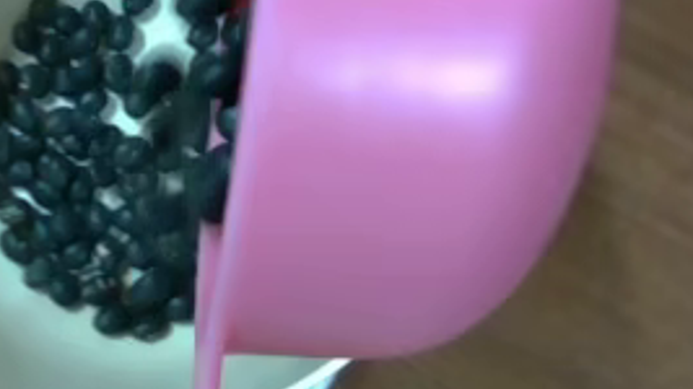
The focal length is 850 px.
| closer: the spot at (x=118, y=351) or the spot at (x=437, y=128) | spot at (x=437, y=128) |
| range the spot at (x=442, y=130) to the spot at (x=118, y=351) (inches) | 6 |
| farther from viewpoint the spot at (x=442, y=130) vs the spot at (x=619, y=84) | spot at (x=619, y=84) |
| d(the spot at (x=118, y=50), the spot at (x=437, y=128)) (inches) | 7 |
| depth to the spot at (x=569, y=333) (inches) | 11 |
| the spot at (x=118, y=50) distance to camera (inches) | 10 |
